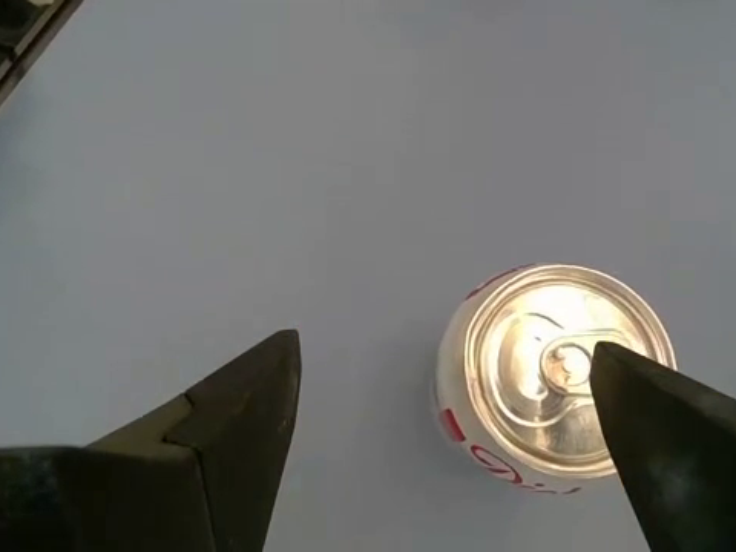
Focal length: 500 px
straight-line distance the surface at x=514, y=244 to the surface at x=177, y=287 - 183 millimeters
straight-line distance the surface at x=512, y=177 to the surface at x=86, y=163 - 250 millimeters
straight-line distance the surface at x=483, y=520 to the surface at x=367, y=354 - 94 millimeters
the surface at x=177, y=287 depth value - 273 millimeters
